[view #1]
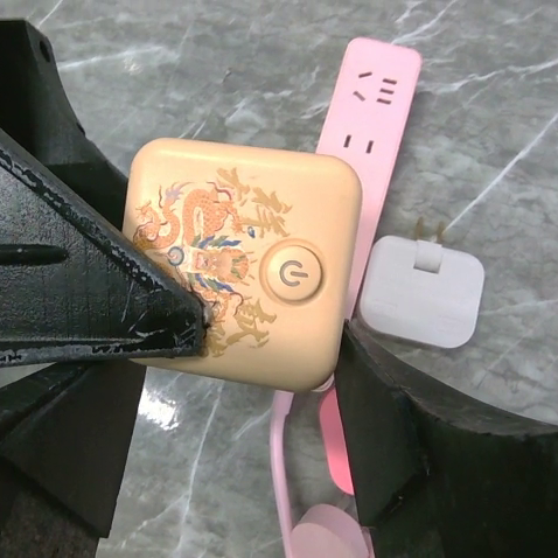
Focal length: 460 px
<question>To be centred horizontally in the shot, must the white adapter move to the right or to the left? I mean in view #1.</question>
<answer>left</answer>
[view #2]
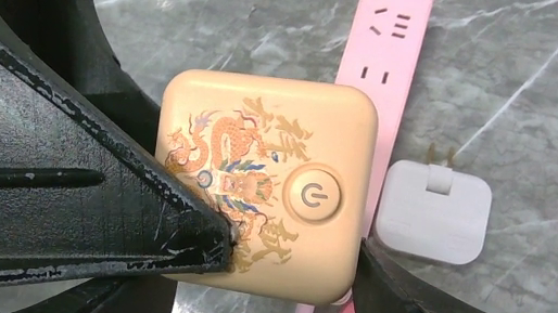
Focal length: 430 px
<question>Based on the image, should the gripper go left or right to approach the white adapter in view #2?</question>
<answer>right</answer>
